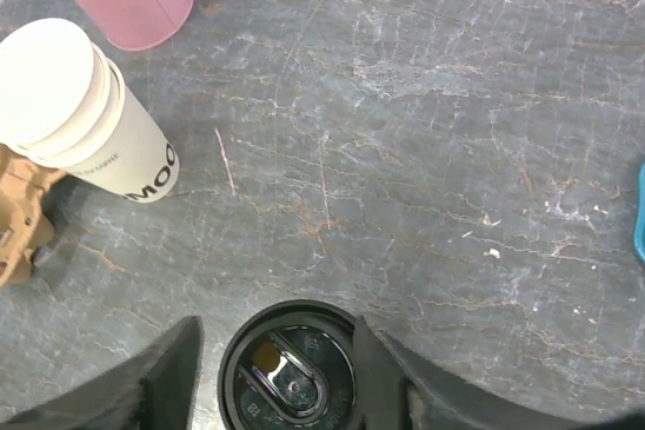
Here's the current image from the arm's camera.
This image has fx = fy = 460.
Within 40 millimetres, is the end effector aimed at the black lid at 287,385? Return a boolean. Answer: false
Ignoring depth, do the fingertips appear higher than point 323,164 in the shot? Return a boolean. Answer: false
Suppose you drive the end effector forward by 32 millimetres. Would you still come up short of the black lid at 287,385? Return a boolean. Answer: false
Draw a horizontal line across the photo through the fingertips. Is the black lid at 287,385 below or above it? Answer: below
